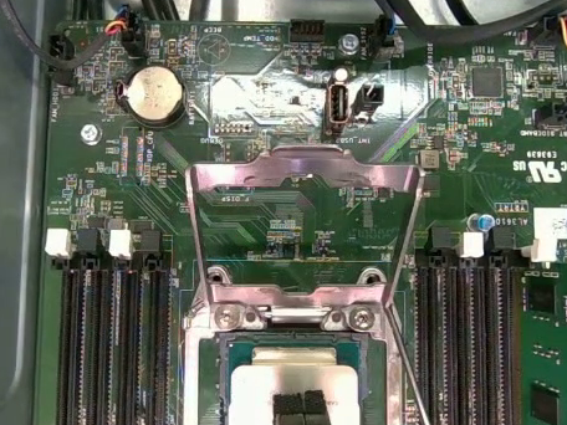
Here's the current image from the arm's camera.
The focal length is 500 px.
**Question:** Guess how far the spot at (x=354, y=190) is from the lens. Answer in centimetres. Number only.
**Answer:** 18

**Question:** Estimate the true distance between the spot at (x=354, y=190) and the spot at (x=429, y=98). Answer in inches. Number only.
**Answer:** 2

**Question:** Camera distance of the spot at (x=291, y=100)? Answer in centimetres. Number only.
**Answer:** 18

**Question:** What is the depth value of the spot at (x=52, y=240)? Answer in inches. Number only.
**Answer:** 6

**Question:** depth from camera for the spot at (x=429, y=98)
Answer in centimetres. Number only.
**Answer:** 18

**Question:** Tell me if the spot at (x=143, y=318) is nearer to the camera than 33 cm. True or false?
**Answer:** True.

